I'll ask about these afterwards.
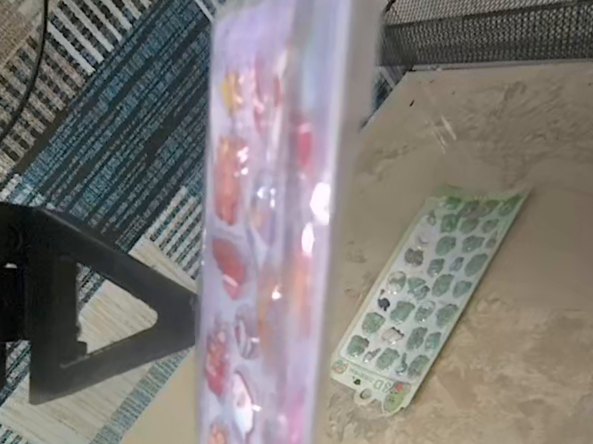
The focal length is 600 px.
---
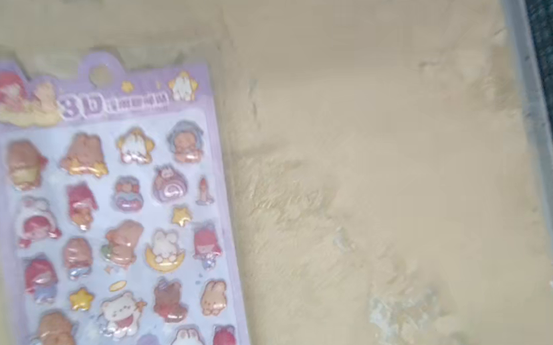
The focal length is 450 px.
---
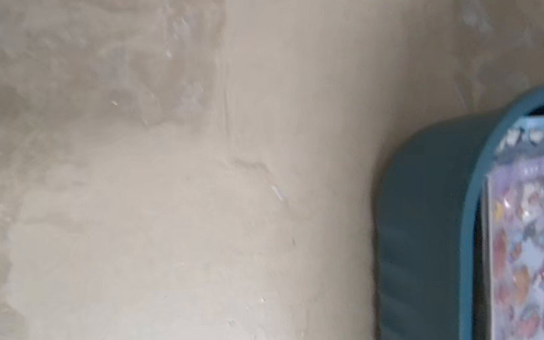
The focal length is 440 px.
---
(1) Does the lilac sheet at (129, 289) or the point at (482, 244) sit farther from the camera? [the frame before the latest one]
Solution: The point at (482, 244)
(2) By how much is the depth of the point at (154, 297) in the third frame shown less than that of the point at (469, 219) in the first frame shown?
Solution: 32.3cm
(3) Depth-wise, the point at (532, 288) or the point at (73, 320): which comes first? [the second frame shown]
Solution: The point at (73, 320)
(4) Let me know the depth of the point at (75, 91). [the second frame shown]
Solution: 20.3cm
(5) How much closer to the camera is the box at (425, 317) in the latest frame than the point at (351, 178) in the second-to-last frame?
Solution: 4.1cm
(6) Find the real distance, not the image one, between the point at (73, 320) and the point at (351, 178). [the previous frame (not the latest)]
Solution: 14.4cm
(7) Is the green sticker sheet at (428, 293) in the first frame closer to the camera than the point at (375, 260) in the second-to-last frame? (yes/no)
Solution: No
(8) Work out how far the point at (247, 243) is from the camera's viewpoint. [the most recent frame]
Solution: 20.1cm
